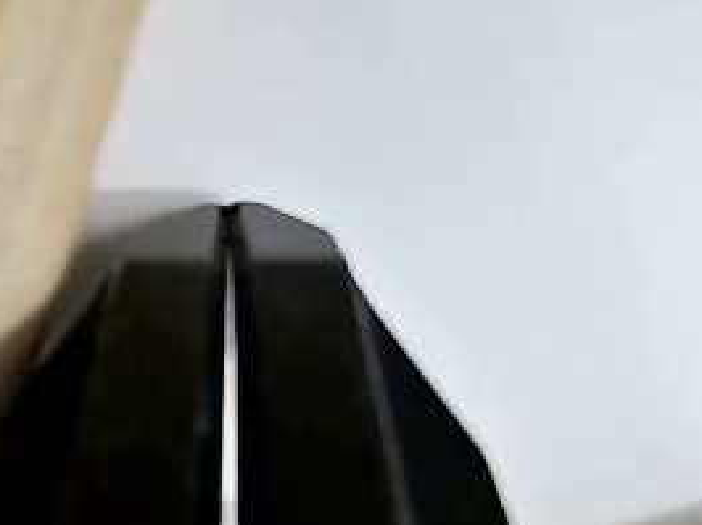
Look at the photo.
Question: How far is point x=658, y=447 from where the picture was taken? Answer in a sentence.
Answer: That's 12.5 centimeters.

Question: If I'm looking through this camera, how far away is point x=125, y=212? Tell me briefly.
Answer: 8.1 centimeters from the camera.

Question: How far does the camera sit from point x=310, y=59? Tell me briefly.
Answer: 9.5 centimeters from the camera.

Question: please estimate depth for point x=341, y=294
Answer in a sentence.
Answer: The depth is 8.0 centimeters.

Question: What's the straight distance from point x=25, y=30 over to point x=310, y=59? Tell me briefly.
Answer: Somewhere around 3.7 centimeters.

Question: Point x=376, y=360 — depth? Answer in a sentence.
Answer: Its depth is about 7.5 centimeters.

